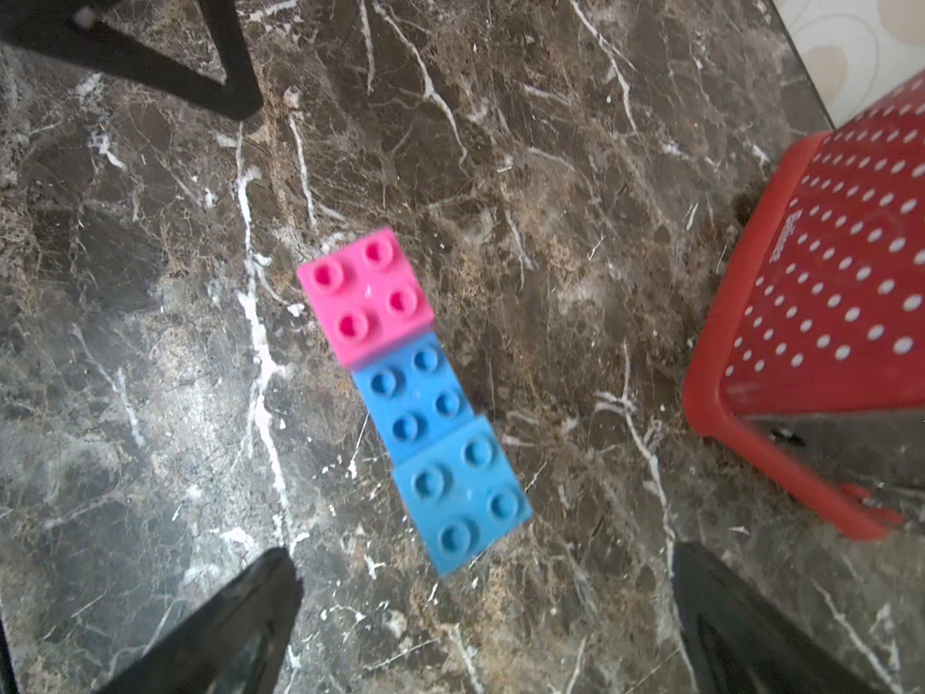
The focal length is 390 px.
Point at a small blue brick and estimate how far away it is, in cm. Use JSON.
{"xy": [463, 497], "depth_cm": 11.3}
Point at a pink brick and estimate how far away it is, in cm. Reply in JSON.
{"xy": [363, 292], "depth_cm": 11.8}
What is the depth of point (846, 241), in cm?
22.6
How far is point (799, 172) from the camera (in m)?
0.310
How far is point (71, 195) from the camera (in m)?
0.251
